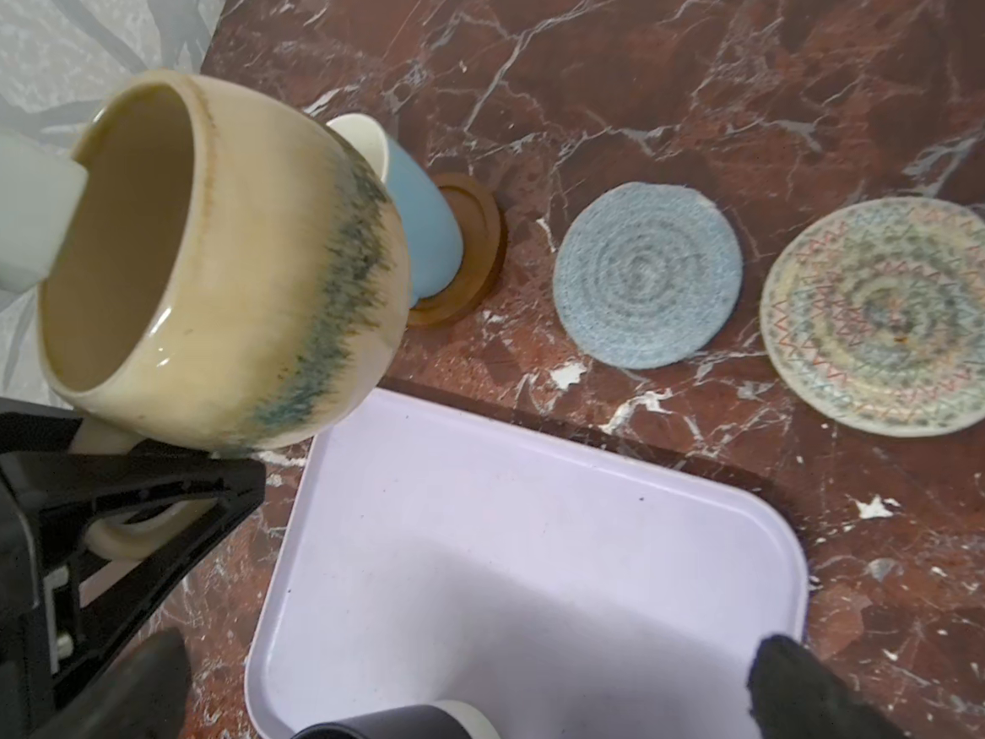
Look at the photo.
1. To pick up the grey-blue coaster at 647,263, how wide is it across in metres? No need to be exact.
0.11 metres.
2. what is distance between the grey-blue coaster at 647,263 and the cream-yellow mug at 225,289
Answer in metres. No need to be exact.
0.26 metres.
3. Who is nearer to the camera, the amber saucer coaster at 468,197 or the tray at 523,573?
The tray.
